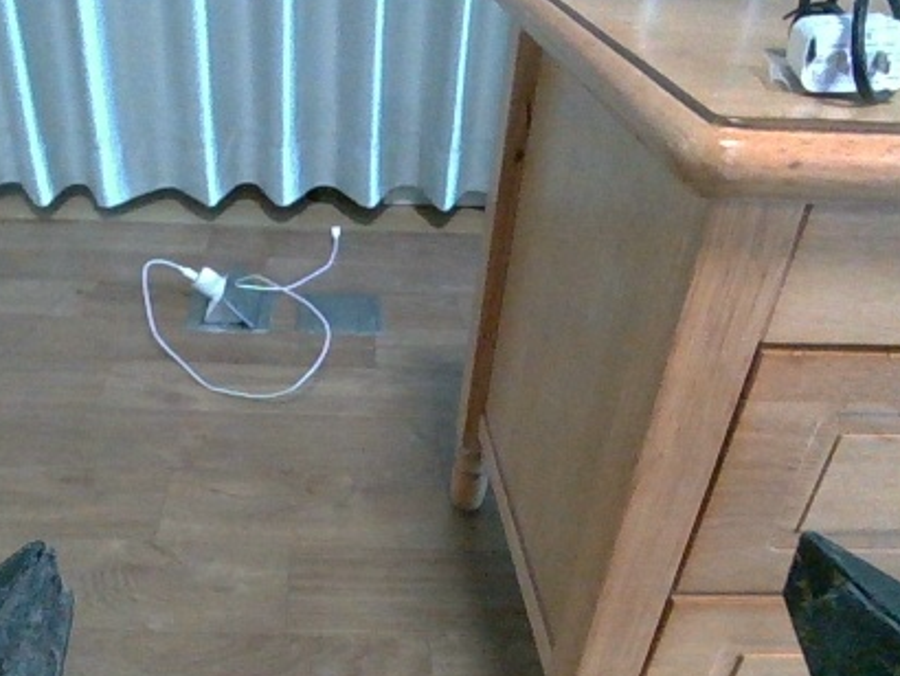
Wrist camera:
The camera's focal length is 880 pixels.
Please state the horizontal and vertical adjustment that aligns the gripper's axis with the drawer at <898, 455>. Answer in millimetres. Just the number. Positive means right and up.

256, -154

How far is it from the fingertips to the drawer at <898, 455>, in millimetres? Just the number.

396

